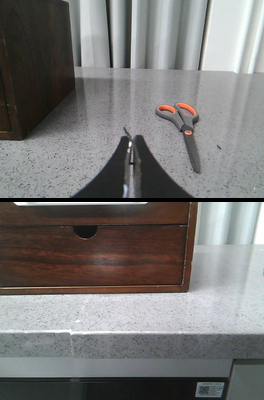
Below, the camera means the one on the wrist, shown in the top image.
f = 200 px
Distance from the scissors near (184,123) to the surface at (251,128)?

I get 11.7 cm.

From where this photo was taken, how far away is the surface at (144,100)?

I'd estimate 45.9 cm.

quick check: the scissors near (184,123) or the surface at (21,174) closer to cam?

I'd say the surface at (21,174).

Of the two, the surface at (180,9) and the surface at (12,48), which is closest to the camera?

The surface at (12,48) is in front.

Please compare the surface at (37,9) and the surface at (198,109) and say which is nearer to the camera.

The closer one is the surface at (37,9).

